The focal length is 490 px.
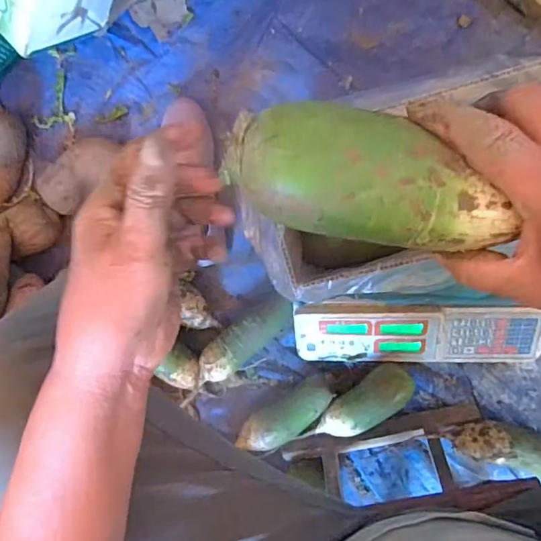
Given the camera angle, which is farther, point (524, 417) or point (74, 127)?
point (74, 127)

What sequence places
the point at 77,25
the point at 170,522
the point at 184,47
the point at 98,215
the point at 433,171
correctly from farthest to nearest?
the point at 184,47 > the point at 77,25 > the point at 170,522 > the point at 98,215 > the point at 433,171

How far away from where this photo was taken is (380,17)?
0.680 meters

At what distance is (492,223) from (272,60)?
0.569 meters

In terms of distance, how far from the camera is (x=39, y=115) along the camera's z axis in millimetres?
749

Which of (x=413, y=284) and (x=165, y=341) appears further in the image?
(x=413, y=284)

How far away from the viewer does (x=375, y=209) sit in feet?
0.738

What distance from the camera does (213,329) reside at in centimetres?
71.1

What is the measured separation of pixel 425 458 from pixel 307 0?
0.671 meters

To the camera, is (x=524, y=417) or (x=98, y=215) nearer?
(x=98, y=215)

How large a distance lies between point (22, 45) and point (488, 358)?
0.713m

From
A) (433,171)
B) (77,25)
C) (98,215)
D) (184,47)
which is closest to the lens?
(433,171)

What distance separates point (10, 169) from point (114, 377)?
2.009ft

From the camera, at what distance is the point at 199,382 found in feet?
2.270

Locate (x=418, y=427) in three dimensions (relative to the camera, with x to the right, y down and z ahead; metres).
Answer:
(0.204, 0.217, 0.671)

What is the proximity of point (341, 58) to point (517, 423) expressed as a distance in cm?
56.5

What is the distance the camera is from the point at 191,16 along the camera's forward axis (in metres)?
0.721

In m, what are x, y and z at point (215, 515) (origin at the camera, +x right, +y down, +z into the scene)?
(-0.041, 0.182, 0.363)

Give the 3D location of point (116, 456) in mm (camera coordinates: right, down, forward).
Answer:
(-79, 95, 248)

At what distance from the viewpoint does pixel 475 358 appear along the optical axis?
66.2cm

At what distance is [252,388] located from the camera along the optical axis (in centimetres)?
71.8

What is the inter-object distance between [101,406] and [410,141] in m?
0.190

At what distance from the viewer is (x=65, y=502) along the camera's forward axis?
0.233 m
